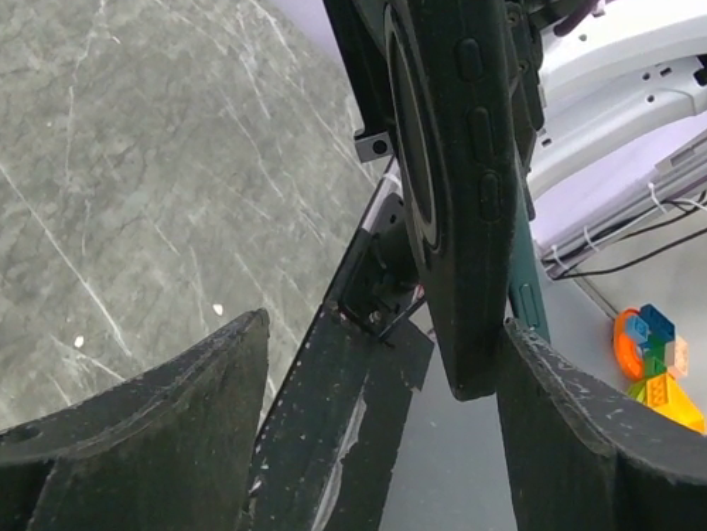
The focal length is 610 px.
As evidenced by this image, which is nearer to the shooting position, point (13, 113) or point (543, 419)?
point (543, 419)

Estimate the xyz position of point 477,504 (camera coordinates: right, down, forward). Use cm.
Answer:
(11.2, 21.5, 54.5)

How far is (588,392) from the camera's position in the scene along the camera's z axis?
0.303ft

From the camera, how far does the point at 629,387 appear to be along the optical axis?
0.87 metres

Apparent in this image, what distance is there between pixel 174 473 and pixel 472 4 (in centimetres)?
8.1

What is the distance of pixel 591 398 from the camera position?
0.09m

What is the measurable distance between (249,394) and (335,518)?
1.145 ft

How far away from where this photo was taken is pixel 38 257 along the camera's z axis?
0.41 meters

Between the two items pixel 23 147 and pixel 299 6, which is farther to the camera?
pixel 299 6

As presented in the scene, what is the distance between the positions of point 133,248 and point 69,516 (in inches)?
16.30

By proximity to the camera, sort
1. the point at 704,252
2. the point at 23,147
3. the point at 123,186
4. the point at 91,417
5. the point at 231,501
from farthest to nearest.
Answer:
the point at 704,252, the point at 123,186, the point at 23,147, the point at 231,501, the point at 91,417

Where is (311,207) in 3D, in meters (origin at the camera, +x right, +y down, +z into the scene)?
(-0.040, -0.057, 0.607)

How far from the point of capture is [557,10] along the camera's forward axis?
1.022 feet

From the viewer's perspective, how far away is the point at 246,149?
23.14 inches

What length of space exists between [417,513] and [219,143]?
0.36 m

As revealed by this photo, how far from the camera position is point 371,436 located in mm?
503

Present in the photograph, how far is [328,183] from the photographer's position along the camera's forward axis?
2.115 ft

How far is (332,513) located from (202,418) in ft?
1.23

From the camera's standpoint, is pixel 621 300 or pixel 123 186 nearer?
pixel 123 186

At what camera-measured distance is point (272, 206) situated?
572 mm

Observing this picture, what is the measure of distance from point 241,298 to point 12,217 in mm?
166

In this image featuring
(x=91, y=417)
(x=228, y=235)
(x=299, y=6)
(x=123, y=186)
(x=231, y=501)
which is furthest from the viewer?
(x=299, y=6)

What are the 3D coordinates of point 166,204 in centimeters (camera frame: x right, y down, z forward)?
(-14.6, -4.8, 49.3)
